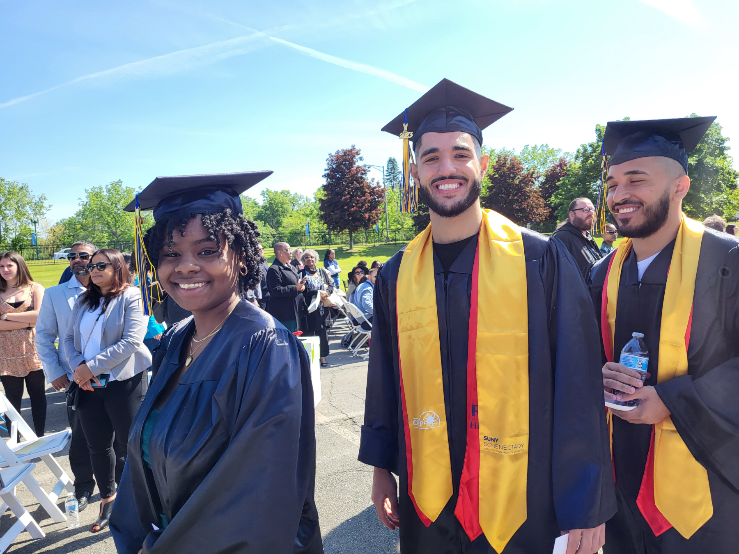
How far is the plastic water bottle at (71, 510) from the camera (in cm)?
311.9
